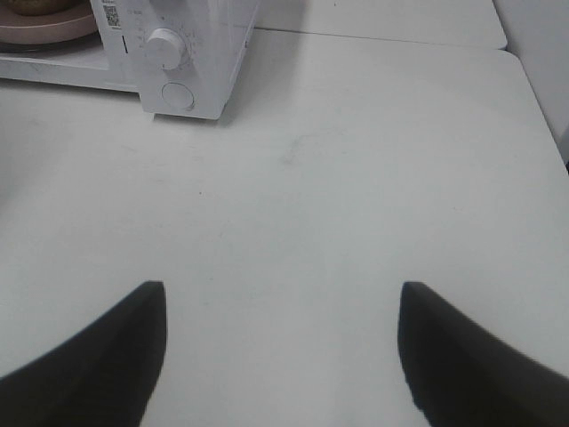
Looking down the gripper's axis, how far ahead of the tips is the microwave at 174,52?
36.5 centimeters.
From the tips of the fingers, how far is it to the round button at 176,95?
42.8 centimeters.
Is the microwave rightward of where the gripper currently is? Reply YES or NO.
NO.
